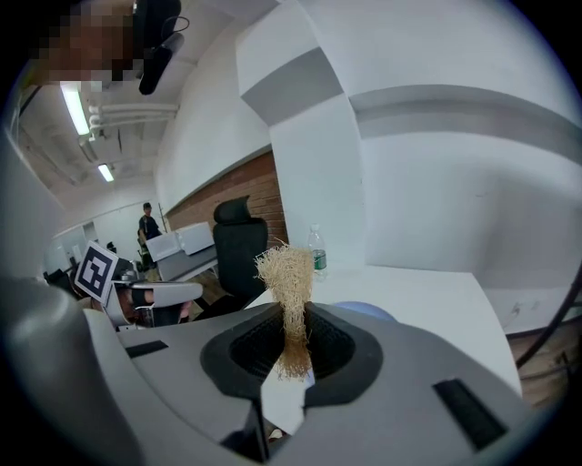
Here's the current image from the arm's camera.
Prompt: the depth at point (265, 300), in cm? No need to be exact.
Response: 45 centimetres.

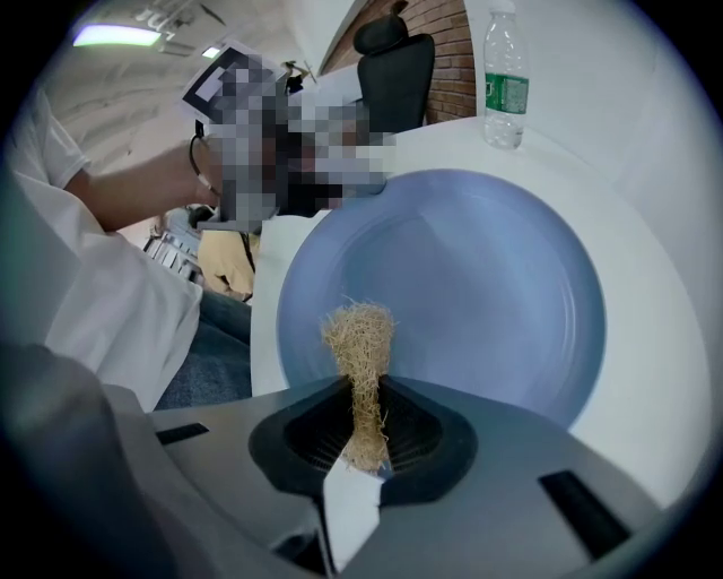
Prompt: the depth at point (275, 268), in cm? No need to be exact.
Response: 21 centimetres.

